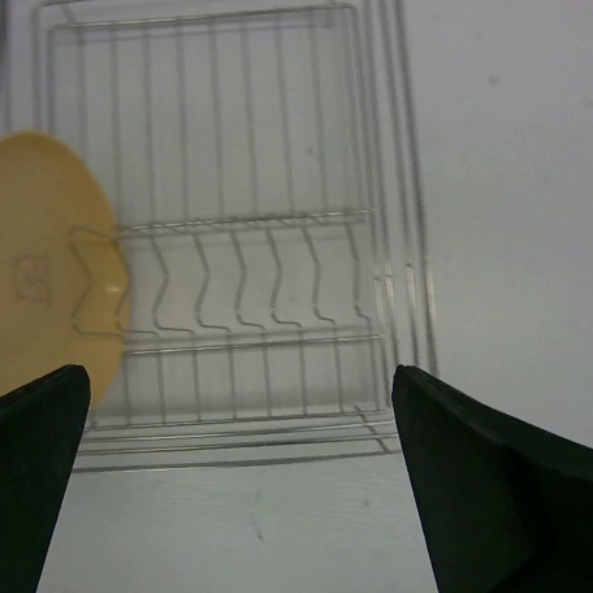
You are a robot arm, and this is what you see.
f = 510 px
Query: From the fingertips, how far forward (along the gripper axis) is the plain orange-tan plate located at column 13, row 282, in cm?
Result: 14.5 centimetres
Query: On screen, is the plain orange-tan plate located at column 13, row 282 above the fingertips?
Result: yes
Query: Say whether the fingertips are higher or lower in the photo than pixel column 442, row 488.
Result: higher
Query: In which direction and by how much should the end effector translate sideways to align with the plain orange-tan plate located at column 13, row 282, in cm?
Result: 15.4 centimetres left
